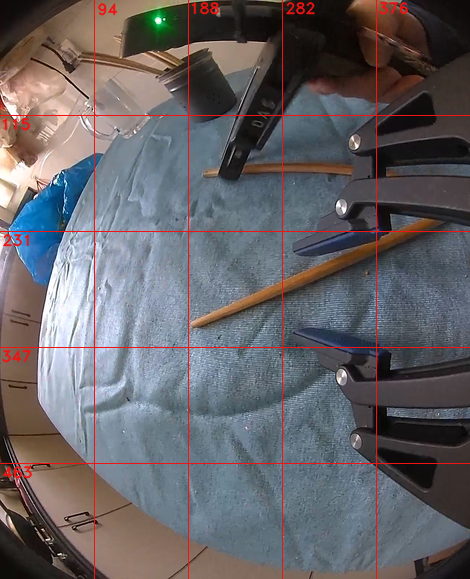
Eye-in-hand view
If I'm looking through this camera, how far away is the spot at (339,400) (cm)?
10.7 cm.

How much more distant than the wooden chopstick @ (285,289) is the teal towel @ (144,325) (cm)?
4.3 cm.

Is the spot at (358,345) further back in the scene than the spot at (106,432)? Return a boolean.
False

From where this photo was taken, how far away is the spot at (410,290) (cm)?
10.6 cm.

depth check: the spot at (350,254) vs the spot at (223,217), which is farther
The spot at (223,217).

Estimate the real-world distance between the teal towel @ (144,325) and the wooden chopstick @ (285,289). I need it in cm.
12.3 cm.

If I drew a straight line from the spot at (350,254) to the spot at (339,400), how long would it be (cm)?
8.7 cm.

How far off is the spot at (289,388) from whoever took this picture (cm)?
12.1 cm.

